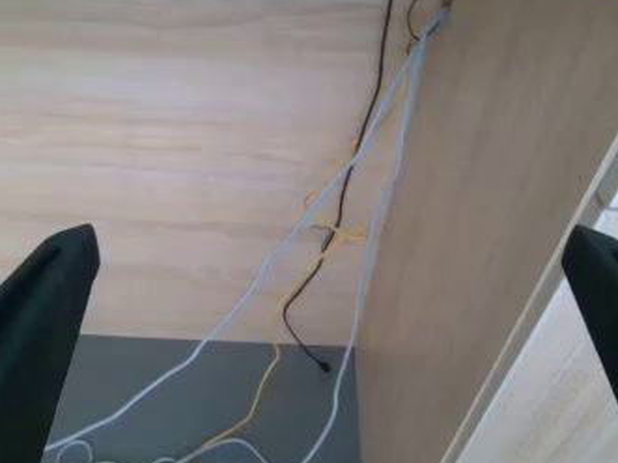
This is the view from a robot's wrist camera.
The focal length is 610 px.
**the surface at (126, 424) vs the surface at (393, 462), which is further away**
surface at (126, 424)

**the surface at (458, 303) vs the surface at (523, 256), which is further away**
surface at (458, 303)

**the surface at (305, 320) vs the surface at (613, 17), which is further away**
surface at (305, 320)

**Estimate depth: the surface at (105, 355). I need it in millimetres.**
1198

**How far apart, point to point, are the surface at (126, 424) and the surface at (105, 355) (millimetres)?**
156

